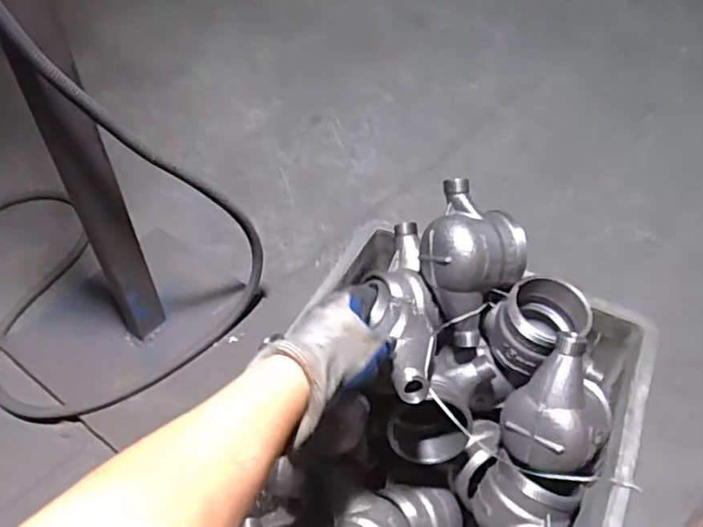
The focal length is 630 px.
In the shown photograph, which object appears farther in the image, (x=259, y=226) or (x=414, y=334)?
(x=259, y=226)

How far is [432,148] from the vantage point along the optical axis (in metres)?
1.179

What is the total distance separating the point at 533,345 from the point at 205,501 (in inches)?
15.21

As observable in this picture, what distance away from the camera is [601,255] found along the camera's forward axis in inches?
39.80

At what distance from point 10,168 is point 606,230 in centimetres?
103.5

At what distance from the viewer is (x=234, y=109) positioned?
1235 millimetres

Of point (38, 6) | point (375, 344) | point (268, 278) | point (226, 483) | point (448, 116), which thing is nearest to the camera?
point (226, 483)

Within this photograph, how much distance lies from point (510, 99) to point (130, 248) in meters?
0.823

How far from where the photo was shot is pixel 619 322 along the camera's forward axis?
65.3 cm

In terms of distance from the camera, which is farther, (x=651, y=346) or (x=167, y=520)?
(x=651, y=346)

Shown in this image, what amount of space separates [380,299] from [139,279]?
40.2cm

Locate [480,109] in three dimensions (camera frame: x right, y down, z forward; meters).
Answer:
(0.251, -0.302, 1.239)

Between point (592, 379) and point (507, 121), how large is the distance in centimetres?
72.6

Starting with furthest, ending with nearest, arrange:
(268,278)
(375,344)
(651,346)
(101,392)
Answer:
(268,278) → (101,392) → (651,346) → (375,344)

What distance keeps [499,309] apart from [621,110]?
795 mm

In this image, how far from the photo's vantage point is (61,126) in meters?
0.608

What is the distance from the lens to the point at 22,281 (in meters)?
0.968

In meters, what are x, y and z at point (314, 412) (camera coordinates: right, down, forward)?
(-0.023, 0.094, 0.393)

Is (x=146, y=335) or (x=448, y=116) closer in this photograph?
(x=146, y=335)

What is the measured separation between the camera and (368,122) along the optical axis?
1.222 meters

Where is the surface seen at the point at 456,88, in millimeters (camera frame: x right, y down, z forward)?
(211, -353, 1274)

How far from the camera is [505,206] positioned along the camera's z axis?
3.575ft

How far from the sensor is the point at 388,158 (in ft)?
3.814
